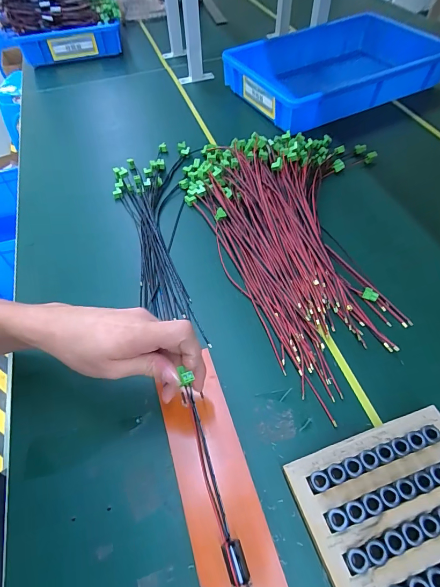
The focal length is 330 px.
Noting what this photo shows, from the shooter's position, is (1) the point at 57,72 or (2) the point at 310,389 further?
(1) the point at 57,72

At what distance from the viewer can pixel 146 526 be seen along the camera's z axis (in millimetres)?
307

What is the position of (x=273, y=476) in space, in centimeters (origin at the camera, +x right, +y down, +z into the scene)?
(5.5, 18.7, 33.5)

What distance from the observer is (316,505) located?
0.299 meters

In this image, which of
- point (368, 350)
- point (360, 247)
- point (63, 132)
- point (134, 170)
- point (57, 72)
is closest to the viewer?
point (368, 350)

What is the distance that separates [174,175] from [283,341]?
38.4 centimetres

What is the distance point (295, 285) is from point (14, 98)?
1.509 metres

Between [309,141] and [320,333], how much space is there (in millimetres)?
398

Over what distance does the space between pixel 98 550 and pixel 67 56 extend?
1.100 meters

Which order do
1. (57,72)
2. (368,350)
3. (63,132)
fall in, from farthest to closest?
(57,72) → (63,132) → (368,350)

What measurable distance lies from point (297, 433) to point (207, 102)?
839 mm

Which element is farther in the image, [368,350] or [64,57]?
[64,57]

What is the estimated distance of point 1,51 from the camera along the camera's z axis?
1576 mm

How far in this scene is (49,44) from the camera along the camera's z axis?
2.810ft

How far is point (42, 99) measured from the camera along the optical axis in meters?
0.826

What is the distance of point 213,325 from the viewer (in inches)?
17.47

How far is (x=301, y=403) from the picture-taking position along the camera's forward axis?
37.7 centimetres

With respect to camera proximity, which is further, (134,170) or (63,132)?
(63,132)

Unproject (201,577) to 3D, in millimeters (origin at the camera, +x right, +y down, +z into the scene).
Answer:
(-16, 251, 282)

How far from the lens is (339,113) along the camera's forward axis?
2.364ft

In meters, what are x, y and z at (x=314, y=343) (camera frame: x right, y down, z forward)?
(0.116, 0.063, 0.415)

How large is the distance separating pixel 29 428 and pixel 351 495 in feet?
1.138

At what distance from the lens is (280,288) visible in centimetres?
46.4
